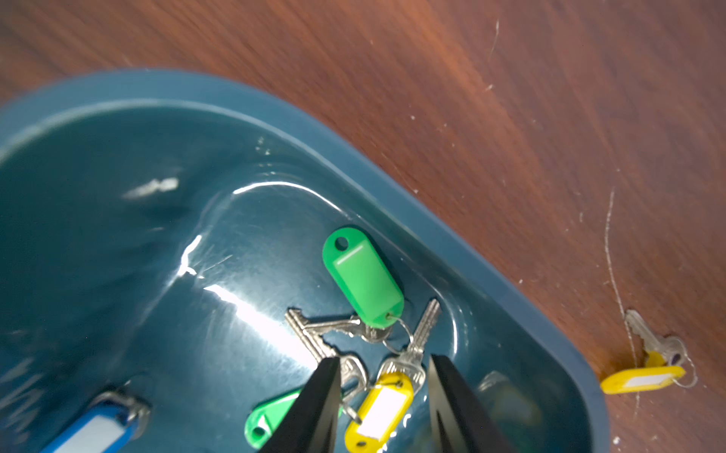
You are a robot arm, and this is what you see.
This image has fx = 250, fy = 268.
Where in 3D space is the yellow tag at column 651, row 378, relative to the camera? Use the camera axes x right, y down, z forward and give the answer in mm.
(162, 83, 148)
